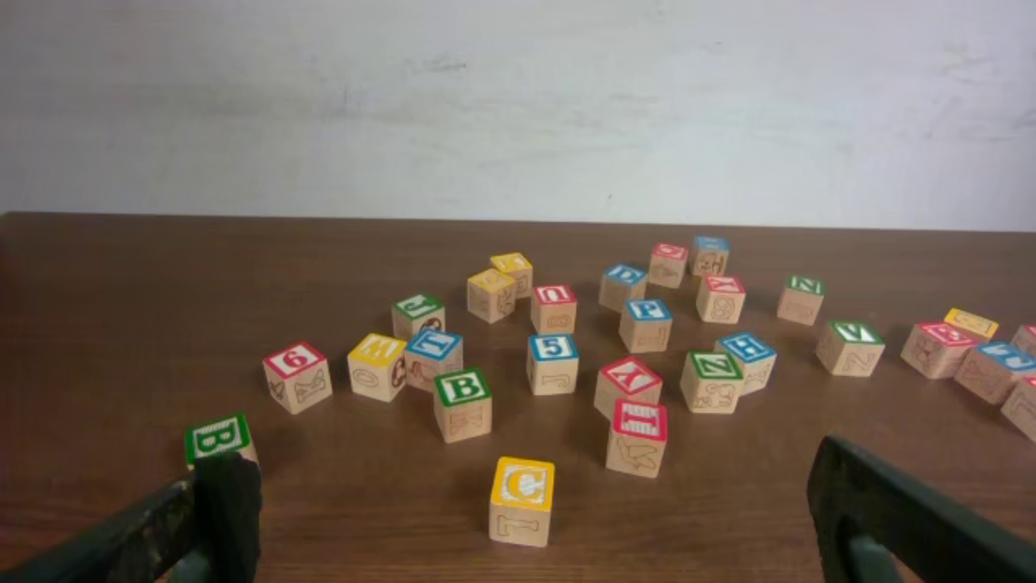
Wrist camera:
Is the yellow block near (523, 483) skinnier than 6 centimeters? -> yes
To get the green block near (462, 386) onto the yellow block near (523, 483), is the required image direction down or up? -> down
